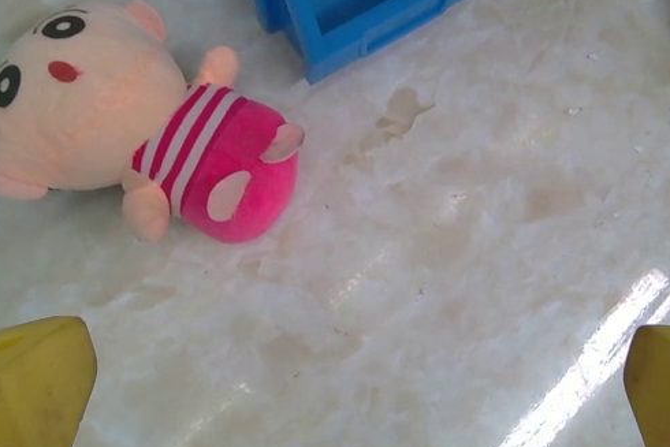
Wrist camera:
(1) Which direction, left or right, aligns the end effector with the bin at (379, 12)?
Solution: That's right.
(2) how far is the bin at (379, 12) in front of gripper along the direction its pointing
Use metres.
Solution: Roughly 0.285 m ahead of the tips.
